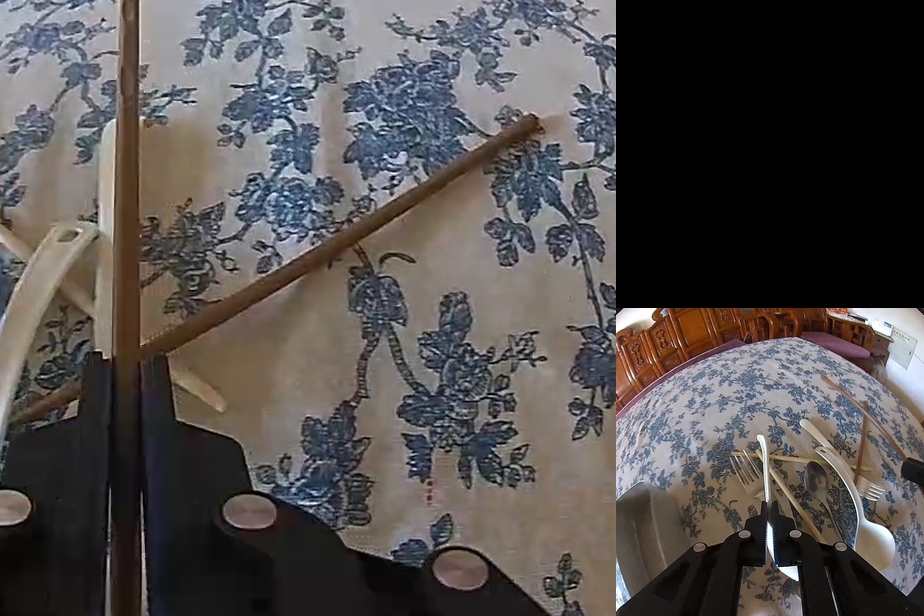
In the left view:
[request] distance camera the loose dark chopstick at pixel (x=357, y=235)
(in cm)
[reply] About 21.1 centimetres
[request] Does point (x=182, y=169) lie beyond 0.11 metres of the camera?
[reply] Yes
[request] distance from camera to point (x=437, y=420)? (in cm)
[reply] About 18.4 centimetres
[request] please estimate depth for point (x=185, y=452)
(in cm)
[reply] About 9.6 centimetres
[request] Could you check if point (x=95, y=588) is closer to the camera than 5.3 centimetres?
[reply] No
